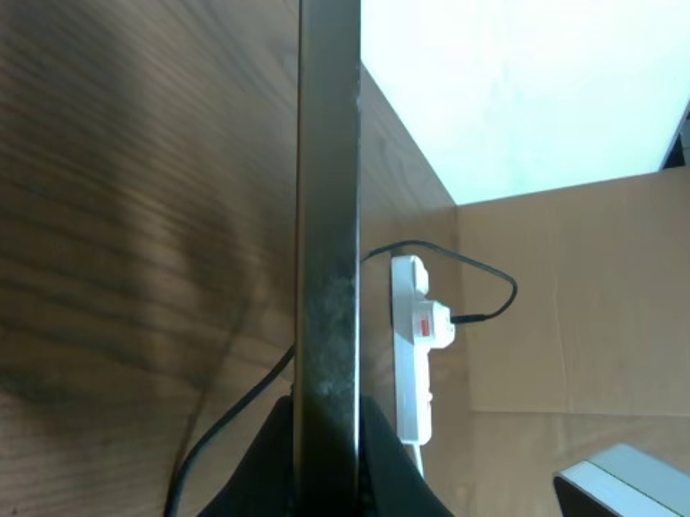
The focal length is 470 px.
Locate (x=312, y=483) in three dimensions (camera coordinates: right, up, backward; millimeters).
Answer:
(-4, -31, -63)

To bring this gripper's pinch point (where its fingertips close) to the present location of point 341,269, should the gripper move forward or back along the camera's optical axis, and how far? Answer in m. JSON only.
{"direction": "back", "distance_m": 0.032}

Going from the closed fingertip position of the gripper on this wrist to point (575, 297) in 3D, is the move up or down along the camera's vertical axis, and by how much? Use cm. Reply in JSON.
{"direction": "down", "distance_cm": 3.8}

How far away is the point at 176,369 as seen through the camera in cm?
22.1

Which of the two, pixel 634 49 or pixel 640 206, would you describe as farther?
pixel 640 206

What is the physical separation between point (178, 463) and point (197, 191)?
13.6 centimetres

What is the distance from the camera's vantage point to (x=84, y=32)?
0.193 m

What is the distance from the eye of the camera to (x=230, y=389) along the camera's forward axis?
10.10 inches

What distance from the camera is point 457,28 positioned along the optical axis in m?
0.473

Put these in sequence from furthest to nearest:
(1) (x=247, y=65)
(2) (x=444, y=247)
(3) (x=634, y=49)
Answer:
(2) (x=444, y=247) > (3) (x=634, y=49) > (1) (x=247, y=65)

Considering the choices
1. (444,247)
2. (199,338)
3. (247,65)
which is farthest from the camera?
(444,247)

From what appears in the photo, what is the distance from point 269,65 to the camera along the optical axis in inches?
13.17

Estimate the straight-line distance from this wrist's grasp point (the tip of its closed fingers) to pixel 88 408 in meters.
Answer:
0.129

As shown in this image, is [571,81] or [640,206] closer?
[571,81]

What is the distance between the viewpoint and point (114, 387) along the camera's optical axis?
188 millimetres

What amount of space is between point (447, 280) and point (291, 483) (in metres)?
0.774

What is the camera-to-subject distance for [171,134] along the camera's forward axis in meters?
0.235

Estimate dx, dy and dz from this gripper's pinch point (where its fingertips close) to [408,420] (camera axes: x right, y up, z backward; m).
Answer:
(0.071, -0.137, -0.400)

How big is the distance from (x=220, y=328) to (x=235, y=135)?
11.9cm

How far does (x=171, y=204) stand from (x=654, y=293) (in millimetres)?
839

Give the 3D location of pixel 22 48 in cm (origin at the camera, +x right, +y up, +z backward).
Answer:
(-12.0, 7.8, -16.8)

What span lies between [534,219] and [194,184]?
801 millimetres

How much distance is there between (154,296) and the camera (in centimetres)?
21.4

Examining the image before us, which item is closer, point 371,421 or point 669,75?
point 371,421

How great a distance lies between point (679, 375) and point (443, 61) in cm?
64.7

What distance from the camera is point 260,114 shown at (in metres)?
0.317

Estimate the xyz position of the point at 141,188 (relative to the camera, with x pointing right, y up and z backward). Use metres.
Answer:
(-0.095, 0.032, -0.213)
